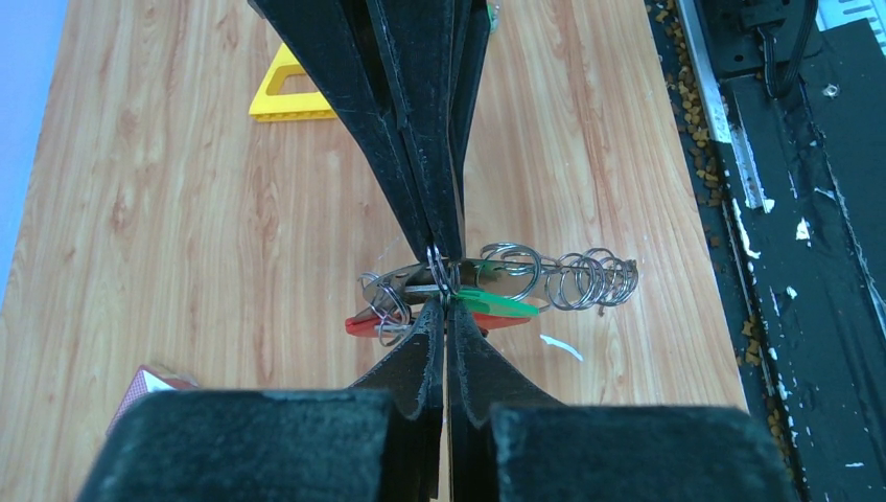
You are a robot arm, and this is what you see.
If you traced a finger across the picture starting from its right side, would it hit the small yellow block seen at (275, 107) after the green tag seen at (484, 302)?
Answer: yes
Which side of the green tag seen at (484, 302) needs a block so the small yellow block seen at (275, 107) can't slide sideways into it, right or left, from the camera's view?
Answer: left
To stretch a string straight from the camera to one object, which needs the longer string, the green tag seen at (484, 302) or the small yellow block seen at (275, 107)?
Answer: the small yellow block
